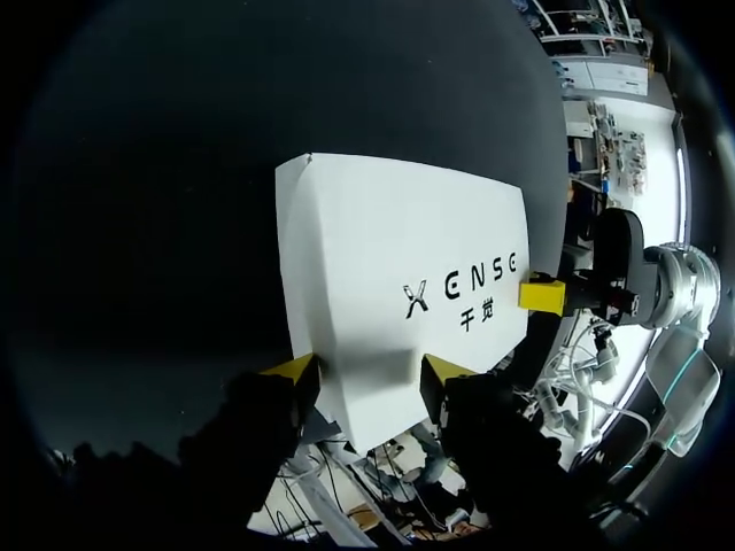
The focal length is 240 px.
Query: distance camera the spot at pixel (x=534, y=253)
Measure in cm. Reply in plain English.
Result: The distance between the camera and the spot at pixel (x=534, y=253) comes out to 33.5 cm.
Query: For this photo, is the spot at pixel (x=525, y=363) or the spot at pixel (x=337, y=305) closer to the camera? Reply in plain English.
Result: Looking at the spot at pixel (x=525, y=363) and the spot at pixel (x=337, y=305), what sits nearer the lens is the spot at pixel (x=337, y=305).
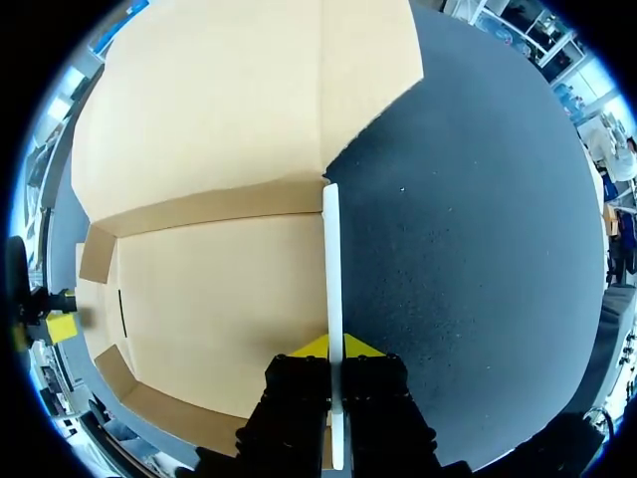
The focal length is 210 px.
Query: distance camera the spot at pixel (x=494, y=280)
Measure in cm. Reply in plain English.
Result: The distance between the camera and the spot at pixel (x=494, y=280) comes out to 10.9 cm.
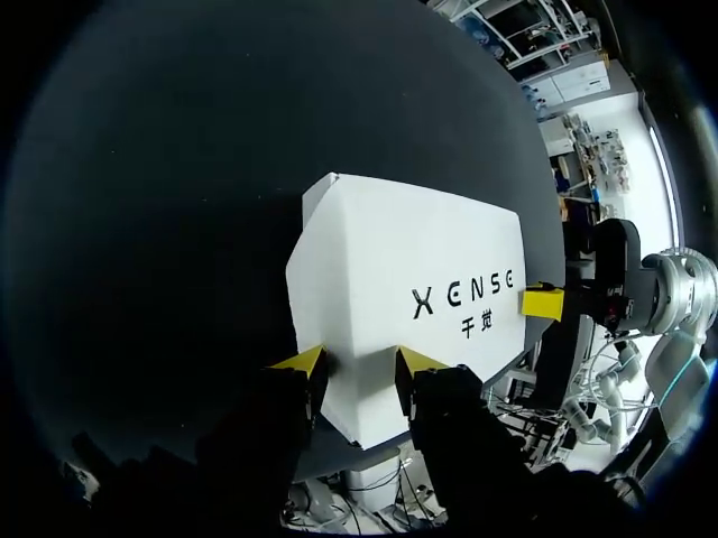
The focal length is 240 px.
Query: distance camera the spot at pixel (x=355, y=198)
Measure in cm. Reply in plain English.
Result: The distance between the camera and the spot at pixel (x=355, y=198) comes out to 10.2 cm.
